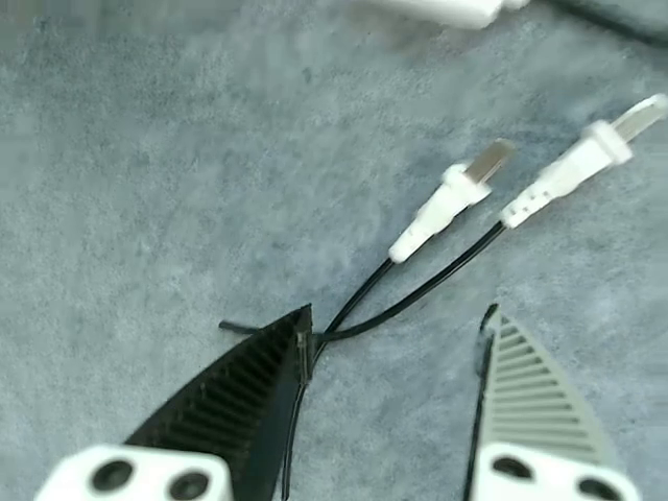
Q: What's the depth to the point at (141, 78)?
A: around 19.4 cm
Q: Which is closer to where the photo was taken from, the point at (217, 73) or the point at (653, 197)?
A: the point at (653, 197)
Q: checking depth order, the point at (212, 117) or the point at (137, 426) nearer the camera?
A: the point at (212, 117)
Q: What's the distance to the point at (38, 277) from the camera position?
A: around 23.0 cm
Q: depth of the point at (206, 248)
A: around 20.1 cm
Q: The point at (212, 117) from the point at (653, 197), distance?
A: around 15.9 cm
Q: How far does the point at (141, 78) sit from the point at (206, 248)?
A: around 7.4 cm
